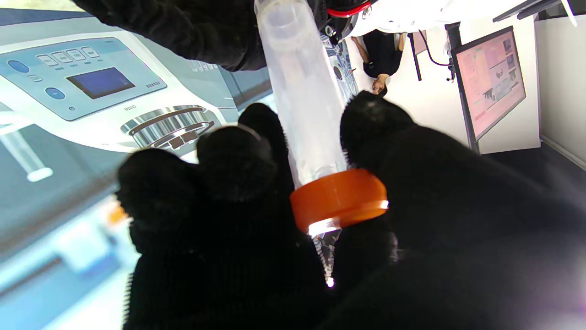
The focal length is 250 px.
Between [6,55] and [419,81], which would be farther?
[419,81]

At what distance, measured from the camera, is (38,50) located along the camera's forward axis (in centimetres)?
52.0

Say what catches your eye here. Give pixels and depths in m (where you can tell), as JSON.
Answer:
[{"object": "cap", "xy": [339, 196]}, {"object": "tube", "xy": [306, 105], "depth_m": 0.113}]

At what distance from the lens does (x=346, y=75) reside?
2.829m

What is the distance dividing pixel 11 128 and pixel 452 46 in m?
1.134

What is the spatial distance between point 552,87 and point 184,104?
4.111 meters

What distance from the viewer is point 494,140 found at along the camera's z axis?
347.4 cm

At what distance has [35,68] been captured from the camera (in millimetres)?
507

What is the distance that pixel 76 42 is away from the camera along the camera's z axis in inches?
23.27

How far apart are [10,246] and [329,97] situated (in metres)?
0.606

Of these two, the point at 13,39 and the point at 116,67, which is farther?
the point at 116,67

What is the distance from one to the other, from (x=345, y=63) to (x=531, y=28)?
227.1cm

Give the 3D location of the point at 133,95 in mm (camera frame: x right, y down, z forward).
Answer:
(-430, -192, 677)

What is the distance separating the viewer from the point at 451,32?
2.729ft

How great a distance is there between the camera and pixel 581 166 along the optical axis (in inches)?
105.52

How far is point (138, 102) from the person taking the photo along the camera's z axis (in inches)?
27.07

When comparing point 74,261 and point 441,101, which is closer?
point 74,261

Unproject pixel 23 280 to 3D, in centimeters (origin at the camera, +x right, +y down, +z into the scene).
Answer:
(-46.0, 19.6, 41.9)
